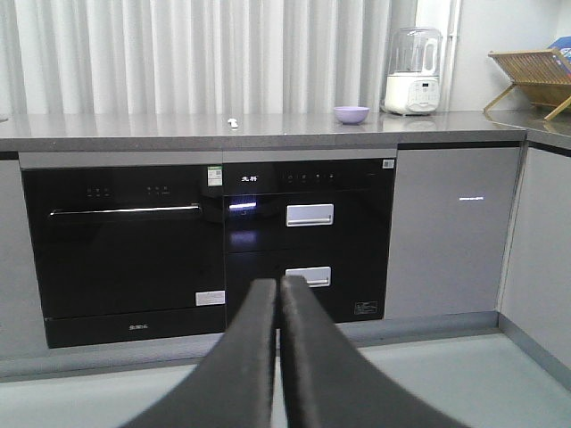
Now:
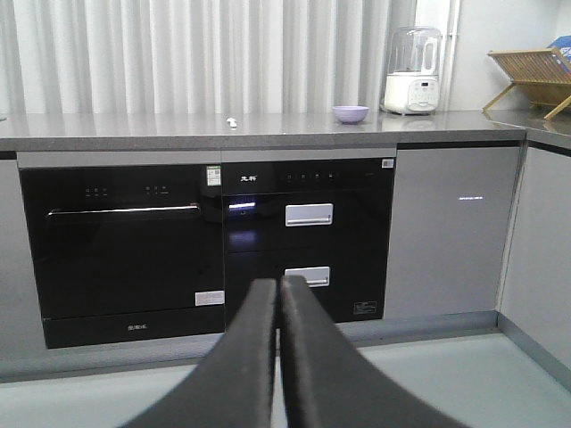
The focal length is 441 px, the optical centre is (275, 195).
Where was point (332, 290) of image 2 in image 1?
[332, 290]
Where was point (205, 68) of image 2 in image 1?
[206, 68]
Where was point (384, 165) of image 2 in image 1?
[384, 165]
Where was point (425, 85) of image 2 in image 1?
[425, 85]
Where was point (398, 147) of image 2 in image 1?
[398, 148]
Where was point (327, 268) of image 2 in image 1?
[328, 269]
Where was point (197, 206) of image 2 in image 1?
[198, 206]
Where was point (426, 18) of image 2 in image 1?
[426, 19]
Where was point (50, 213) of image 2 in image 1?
[52, 213]
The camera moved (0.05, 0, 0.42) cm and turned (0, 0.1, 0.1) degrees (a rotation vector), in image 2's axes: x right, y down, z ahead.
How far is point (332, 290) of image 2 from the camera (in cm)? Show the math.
In image 1: (332, 290)
Lens distortion: small
Without the rotation = (332, 290) rotated by (0, -0.1, -0.1) degrees = (331, 290)
Parallax in x = 331 - 332 = -1 px, too small to triangulate
Depth ≈ 160.3 cm
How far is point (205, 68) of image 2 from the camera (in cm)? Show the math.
In image 1: (206, 68)
Lens distortion: small
Without the rotation = (206, 68) rotated by (0, -0.1, -0.1) degrees = (205, 68)
Parallax in x = 205 - 205 = 0 px, too small to triangulate
Depth ≈ 194.1 cm
